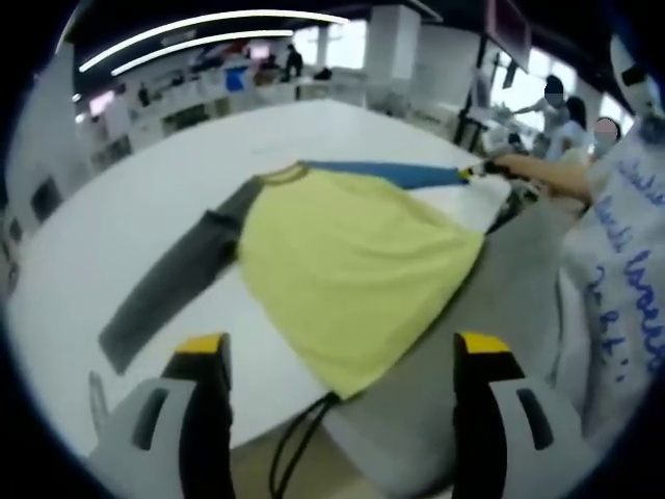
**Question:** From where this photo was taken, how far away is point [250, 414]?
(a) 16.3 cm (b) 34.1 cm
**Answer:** a

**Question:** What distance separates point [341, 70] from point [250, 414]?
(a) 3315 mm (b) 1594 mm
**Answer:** a

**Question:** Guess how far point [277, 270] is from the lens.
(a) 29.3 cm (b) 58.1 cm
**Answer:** a

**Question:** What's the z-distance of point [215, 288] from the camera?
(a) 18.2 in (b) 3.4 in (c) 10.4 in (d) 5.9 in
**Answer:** c

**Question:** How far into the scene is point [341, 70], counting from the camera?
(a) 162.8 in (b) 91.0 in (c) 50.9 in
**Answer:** b

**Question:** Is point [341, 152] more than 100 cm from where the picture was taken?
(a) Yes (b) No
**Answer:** b

